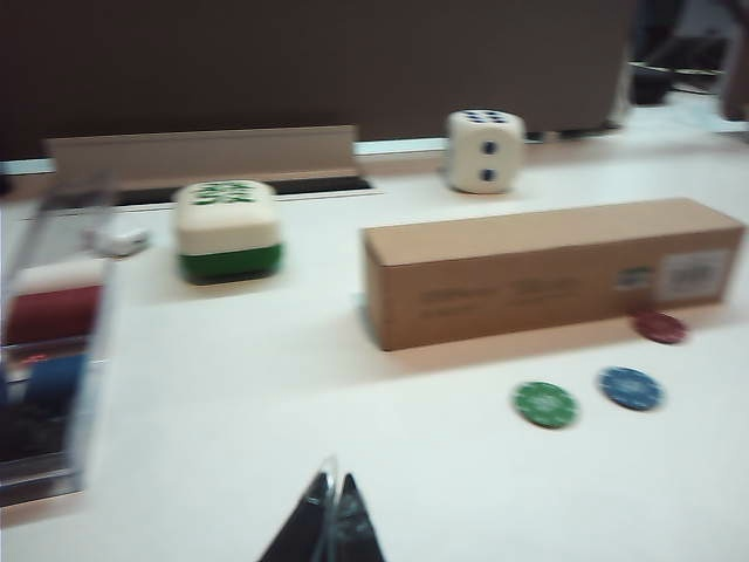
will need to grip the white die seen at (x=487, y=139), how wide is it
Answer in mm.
~87 mm
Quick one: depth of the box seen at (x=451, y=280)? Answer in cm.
~35.7 cm
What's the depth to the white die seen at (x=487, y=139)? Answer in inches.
~23.9 in
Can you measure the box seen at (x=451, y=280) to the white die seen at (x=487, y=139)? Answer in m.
~0.307 m
